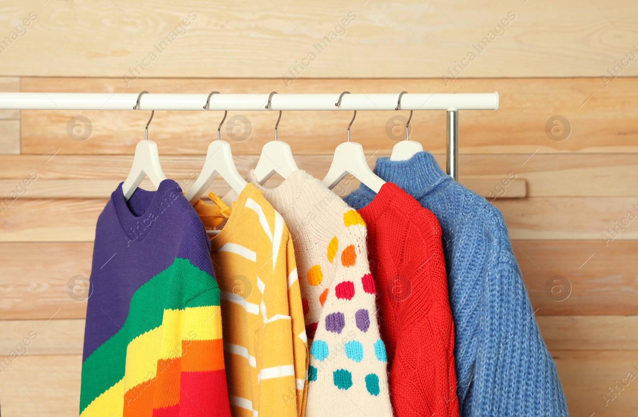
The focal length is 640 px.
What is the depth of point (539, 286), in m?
1.968
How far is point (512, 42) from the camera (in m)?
1.966
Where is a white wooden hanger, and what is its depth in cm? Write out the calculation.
Location: (216, 165)
Opposite edges: (193, 204), (219, 92)
Size in the image = √((219 − 193)² + (204 − 92)²) = 115 px
Actual size ≈ 23.2 cm
Depth = focal length × actual size ÷ size in the image = 640 × 23.2 ÷ 115 = 129.1 cm
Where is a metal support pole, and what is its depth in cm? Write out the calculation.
Location: (453, 144)
Opposite edges: (452, 110), (454, 180)
Size in the image = √((454 − 452)² + (180 − 110)²) = 70 px
Actual size ≈ 14.3 cm
Depth = focal length × actual size ÷ size in the image = 640 × 14.3 ÷ 70 = 130.7 cm
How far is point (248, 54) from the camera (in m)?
1.959
